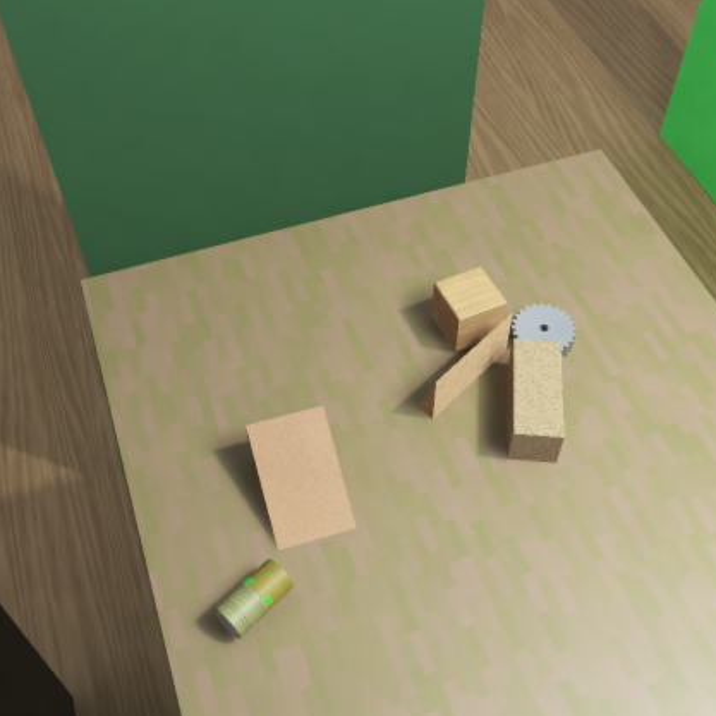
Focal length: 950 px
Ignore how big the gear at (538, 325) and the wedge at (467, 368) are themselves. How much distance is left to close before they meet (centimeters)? 0.8 centimetres
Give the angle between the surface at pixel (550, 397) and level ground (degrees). 0 degrees
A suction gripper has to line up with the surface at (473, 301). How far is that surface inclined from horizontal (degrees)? 0 degrees
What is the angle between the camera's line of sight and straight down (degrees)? 37 degrees
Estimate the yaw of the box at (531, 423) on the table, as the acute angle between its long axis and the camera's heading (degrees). 6 degrees
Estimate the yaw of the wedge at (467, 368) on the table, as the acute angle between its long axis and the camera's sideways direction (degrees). 47 degrees
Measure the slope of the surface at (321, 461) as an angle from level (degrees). 26 degrees
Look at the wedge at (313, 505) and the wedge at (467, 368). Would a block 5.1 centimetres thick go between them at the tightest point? yep
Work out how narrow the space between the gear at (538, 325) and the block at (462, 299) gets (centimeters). 0.7 centimetres
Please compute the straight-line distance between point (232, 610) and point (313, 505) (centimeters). 10.0 centimetres
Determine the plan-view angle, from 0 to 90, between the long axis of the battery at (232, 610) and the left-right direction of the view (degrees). 46 degrees
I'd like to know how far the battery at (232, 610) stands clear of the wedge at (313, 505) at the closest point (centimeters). 1.8 centimetres
